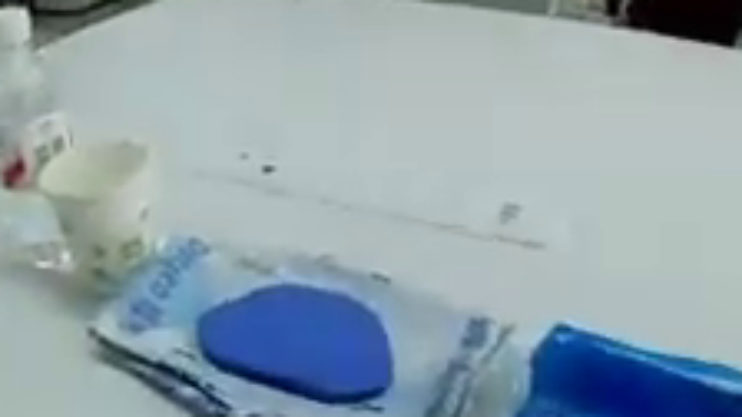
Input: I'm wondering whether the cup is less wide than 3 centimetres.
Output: No
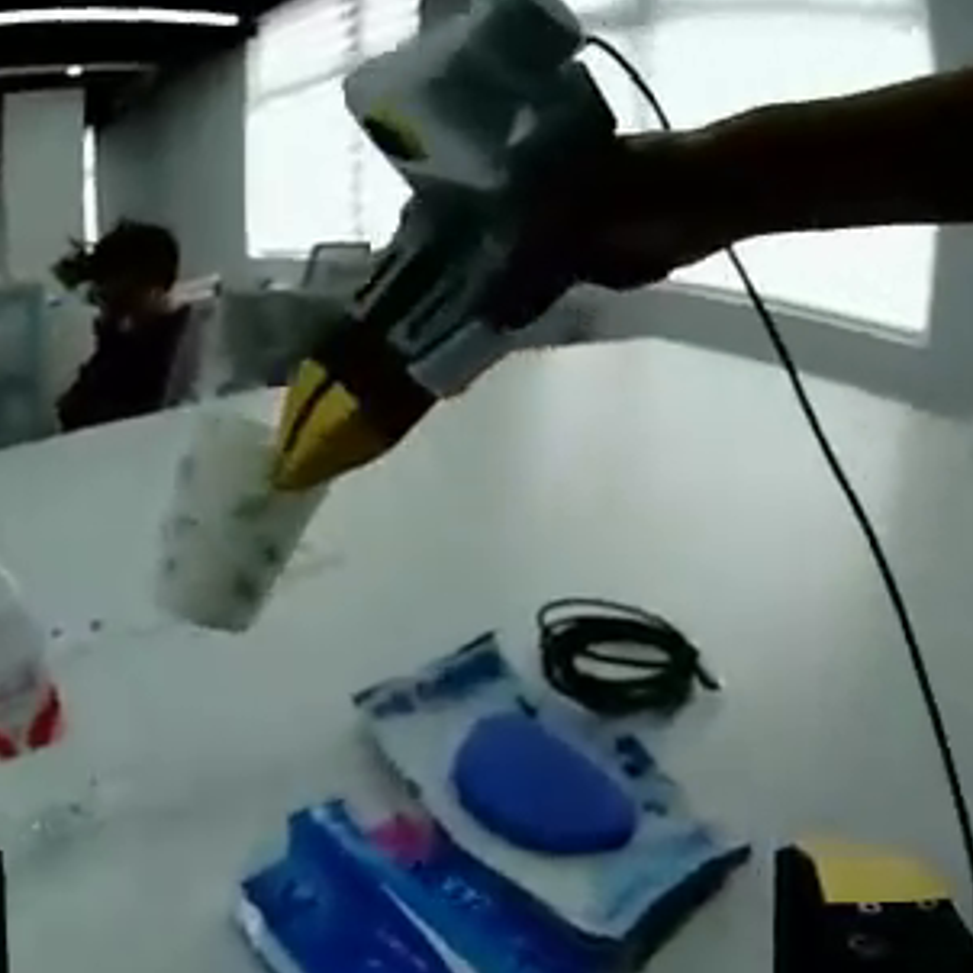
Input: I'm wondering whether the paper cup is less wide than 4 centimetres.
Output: No
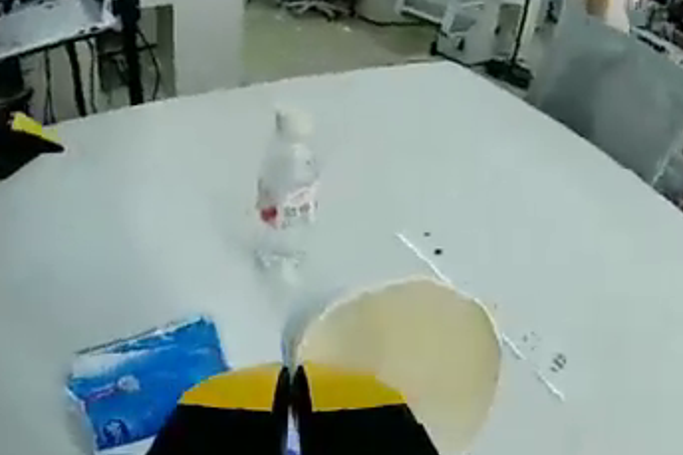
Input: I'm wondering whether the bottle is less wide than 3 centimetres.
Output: No
